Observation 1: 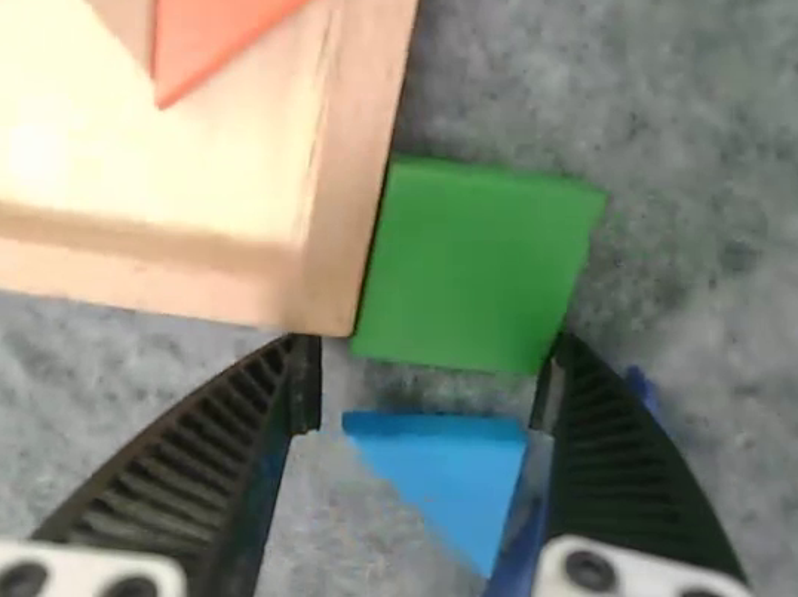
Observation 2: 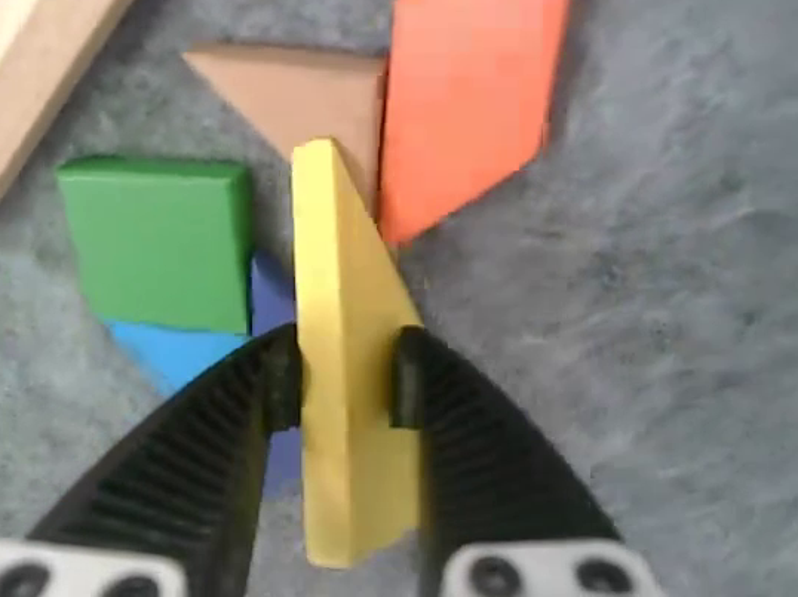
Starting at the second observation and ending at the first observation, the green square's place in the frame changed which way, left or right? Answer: right
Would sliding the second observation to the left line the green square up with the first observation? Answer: no
